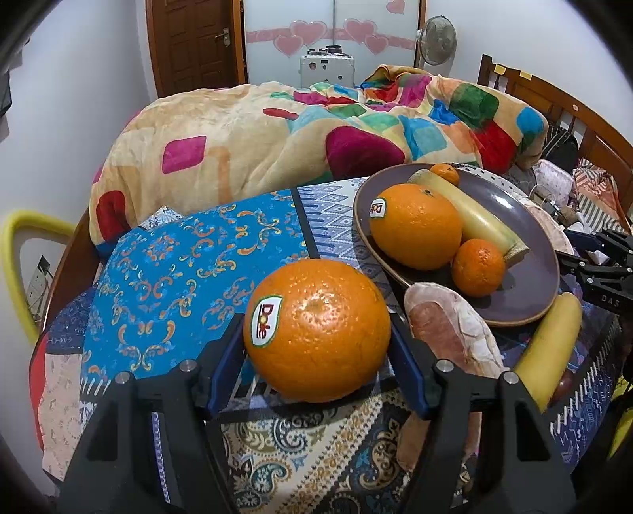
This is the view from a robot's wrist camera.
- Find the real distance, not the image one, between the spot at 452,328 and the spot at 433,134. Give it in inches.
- ~21 in
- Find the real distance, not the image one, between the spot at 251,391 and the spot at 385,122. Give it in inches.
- ~21 in
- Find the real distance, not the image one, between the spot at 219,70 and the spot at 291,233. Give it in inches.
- ~98 in
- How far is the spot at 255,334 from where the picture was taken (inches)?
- The camera is 3 in from the spot at 255,334.
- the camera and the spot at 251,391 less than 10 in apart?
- Yes.
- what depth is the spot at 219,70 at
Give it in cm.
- Its depth is about 169 cm.
